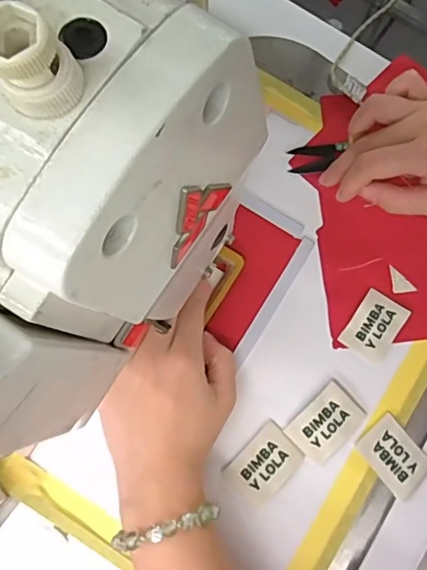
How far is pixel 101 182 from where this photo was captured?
0.137 meters

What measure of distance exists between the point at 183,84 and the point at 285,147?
279mm

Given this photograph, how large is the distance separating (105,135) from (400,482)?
0.320 m

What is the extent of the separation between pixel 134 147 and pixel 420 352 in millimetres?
304

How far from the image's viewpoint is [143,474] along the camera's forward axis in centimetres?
32.2

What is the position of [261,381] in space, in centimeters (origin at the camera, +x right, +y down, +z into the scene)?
(3.6, 6.9, 37.6)

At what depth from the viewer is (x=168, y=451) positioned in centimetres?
32.4

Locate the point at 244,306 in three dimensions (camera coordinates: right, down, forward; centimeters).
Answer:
(2.4, 1.5, 37.9)

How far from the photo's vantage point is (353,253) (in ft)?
1.259

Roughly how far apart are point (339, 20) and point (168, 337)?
30.4cm

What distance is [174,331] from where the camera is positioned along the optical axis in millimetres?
329

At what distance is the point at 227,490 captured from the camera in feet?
1.199

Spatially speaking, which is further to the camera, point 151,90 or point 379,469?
point 379,469

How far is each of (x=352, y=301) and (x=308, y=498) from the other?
142mm

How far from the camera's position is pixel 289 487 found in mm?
362

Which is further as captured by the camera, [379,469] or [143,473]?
[379,469]

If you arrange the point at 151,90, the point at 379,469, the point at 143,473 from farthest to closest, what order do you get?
the point at 379,469, the point at 143,473, the point at 151,90

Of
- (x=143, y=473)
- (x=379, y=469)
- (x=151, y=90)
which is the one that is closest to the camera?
(x=151, y=90)

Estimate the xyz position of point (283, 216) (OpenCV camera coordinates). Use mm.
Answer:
(55, -54, 396)

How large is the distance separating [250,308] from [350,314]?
2.94 inches

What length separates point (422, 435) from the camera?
1.185 ft

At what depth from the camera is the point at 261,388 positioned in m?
0.375
